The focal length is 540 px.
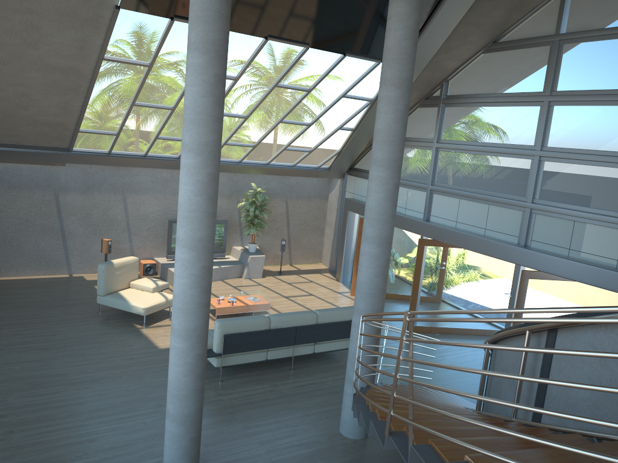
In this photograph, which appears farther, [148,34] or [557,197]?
[557,197]

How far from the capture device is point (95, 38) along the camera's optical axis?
26.1 ft

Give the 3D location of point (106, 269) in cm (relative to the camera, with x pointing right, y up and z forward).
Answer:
(-384, -71, 1014)

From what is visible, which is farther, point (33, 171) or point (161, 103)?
point (33, 171)

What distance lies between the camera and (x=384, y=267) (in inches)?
256

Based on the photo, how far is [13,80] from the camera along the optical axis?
8598 mm

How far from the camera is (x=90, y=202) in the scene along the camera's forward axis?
12668 millimetres

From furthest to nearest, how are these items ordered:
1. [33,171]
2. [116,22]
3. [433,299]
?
[33,171] → [433,299] → [116,22]

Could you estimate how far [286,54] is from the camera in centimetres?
905

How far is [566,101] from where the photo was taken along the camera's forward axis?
853cm

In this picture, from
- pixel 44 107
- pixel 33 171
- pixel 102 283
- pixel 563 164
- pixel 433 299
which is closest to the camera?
pixel 563 164

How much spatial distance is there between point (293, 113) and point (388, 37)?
5.17 m

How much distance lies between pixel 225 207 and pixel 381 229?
28.5 feet

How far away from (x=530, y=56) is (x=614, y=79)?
1568 millimetres

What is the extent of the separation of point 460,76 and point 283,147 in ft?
14.2

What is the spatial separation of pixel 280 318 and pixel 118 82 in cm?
483

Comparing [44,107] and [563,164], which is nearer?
[563,164]

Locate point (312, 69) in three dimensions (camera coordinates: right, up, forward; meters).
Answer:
(0.06, 2.92, 9.61)

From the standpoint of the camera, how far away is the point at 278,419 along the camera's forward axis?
7119mm

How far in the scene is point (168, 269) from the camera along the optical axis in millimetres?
12825

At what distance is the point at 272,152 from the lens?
42.4 feet

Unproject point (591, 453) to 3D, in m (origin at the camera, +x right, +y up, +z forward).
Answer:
(0.95, -0.75, 1.80)

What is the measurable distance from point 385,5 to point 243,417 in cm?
638
